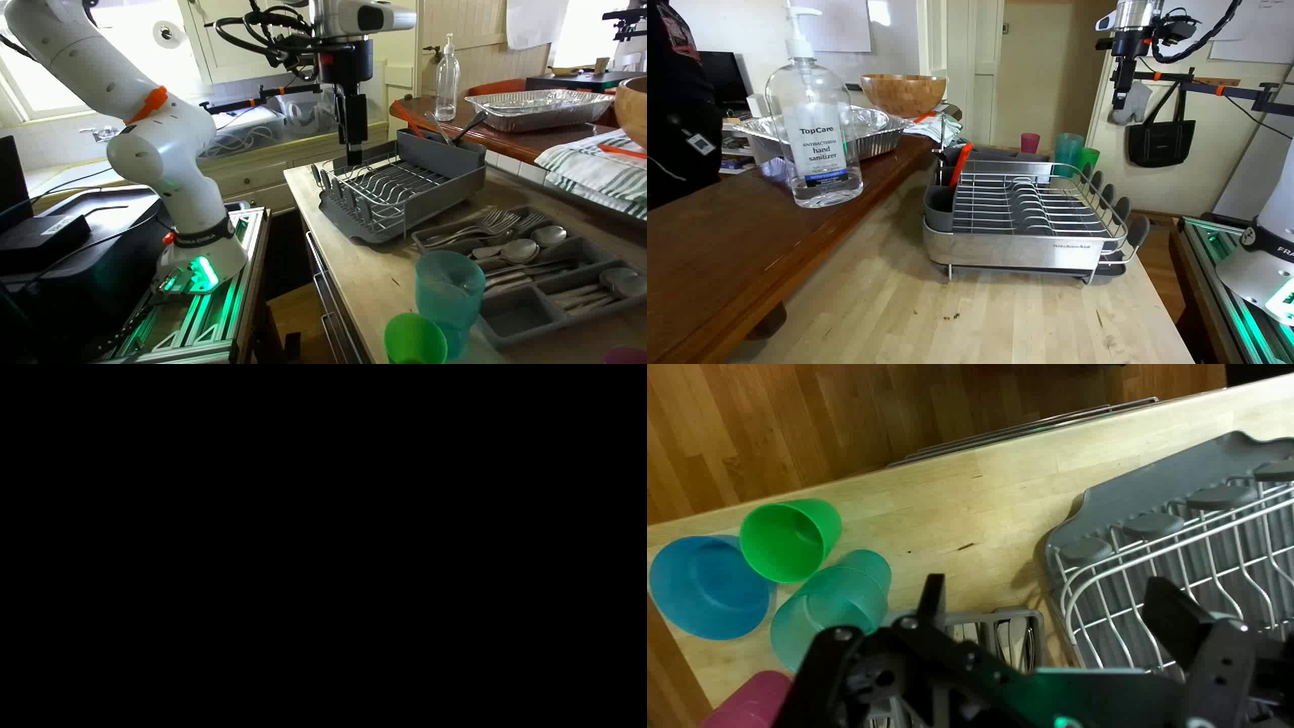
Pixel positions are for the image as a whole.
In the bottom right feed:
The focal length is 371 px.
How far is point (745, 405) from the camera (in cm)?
119.5
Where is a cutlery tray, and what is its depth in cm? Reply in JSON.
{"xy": [1018, 611], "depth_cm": 42.4}
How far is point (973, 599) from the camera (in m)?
0.46
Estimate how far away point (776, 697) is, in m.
0.44
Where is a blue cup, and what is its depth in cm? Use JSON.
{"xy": [708, 592], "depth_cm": 43.4}
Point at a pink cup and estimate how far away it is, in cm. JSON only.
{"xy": [756, 700], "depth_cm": 41.4}
